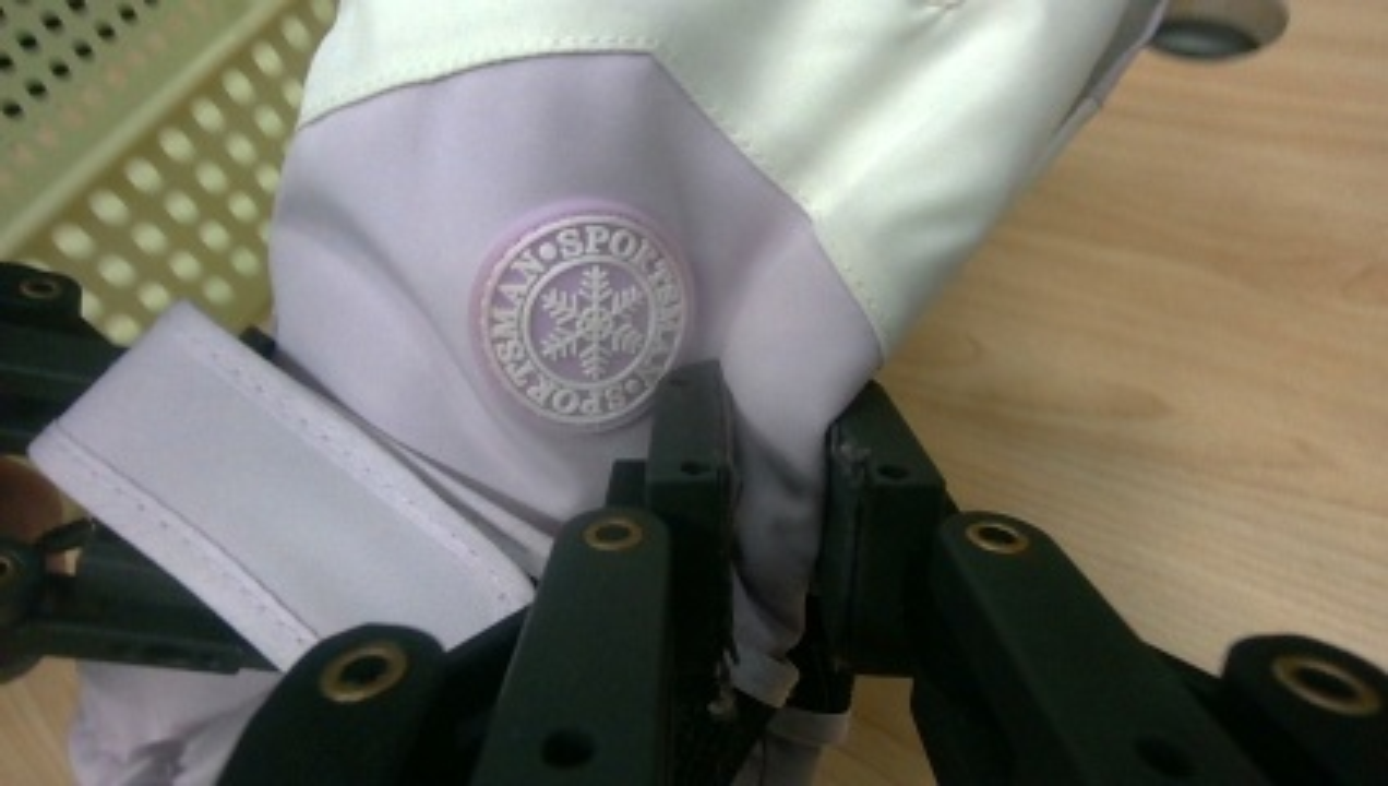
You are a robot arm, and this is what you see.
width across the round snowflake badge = 25 mm
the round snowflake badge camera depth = 83 mm
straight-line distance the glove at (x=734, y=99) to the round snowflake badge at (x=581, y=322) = 31 mm
